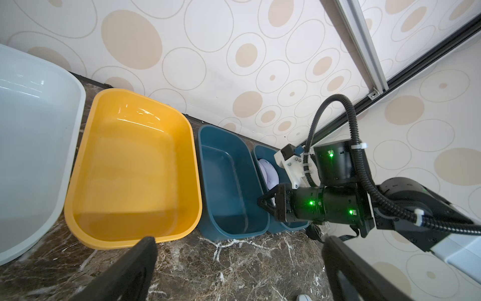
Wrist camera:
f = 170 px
Lengthwise, the yellow plastic box comes in at around 24.9cm.
